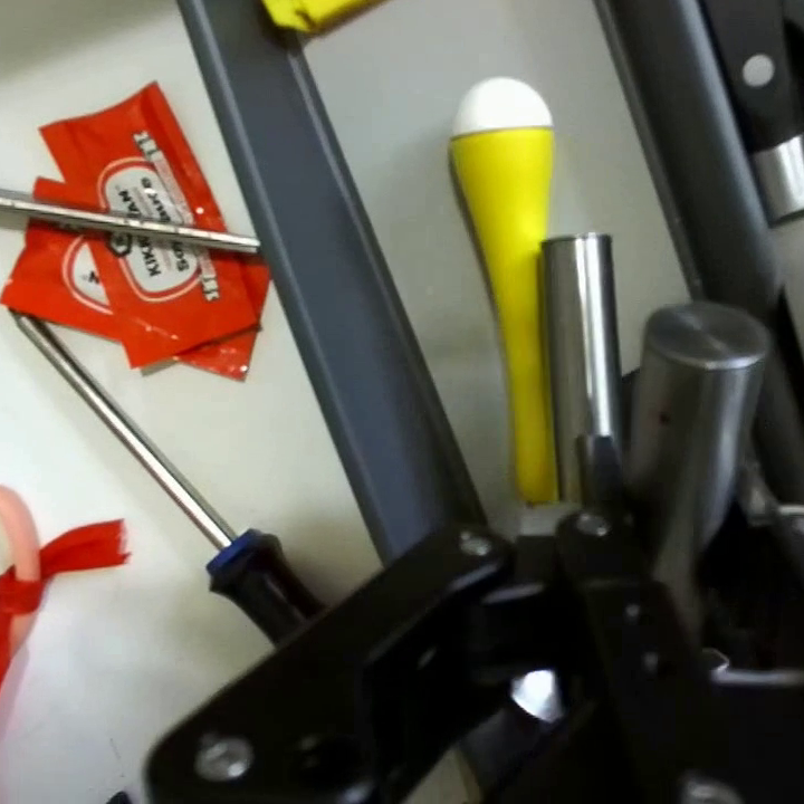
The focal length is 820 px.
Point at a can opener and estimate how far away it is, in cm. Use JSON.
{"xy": [704, 380], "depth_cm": 11.9}
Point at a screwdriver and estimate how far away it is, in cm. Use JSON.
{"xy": [130, 436], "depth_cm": 26.4}
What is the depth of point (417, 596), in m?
0.107
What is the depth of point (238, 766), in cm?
8.0
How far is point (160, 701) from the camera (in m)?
0.283
